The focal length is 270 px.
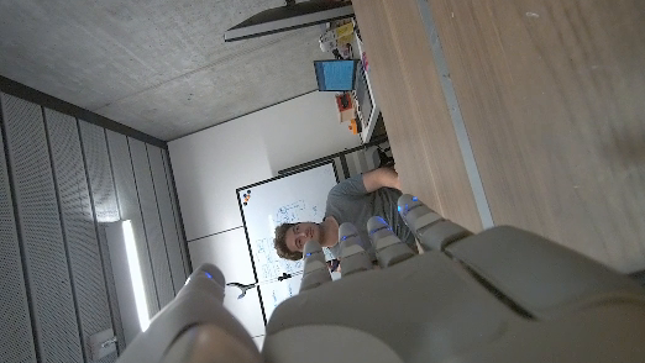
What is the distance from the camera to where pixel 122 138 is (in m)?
1.92

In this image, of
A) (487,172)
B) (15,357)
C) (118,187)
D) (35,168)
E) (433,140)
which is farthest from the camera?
(118,187)

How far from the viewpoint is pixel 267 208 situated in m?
2.06

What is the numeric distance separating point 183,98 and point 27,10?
0.90m

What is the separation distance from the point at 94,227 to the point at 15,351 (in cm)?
65.4

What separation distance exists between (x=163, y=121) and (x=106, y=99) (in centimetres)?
47.1

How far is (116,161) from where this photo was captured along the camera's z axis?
5.886 feet

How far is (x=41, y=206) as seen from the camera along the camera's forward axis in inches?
48.60

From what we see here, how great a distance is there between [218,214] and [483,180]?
237.0cm

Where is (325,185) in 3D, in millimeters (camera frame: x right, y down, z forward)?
(12, 35, 2053)

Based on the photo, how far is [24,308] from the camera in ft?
3.42

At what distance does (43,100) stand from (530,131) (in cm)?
211.6

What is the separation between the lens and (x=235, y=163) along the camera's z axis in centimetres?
239.0

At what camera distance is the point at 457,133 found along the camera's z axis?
10.76 inches

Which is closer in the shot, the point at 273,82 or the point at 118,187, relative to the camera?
the point at 118,187

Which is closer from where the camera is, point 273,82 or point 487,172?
point 487,172

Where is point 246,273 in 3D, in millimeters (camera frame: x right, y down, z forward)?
(-663, 734, 2265)

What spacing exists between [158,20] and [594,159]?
1.61 metres

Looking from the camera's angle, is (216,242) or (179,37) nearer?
(179,37)

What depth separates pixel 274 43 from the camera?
1.72 m

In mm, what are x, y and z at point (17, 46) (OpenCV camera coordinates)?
(-1360, -555, 1131)

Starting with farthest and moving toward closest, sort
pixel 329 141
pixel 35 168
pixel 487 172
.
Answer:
pixel 329 141 → pixel 35 168 → pixel 487 172

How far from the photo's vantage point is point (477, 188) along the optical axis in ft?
0.85
